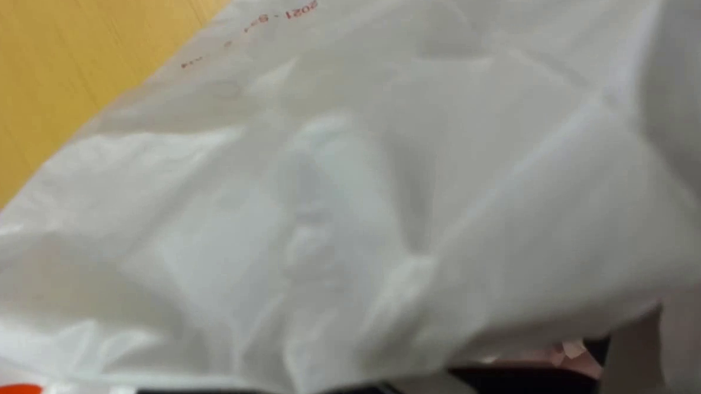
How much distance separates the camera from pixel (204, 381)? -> Around 3.2 in
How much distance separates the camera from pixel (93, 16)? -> Around 12.3 in
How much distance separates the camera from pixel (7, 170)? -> Around 16.3 in
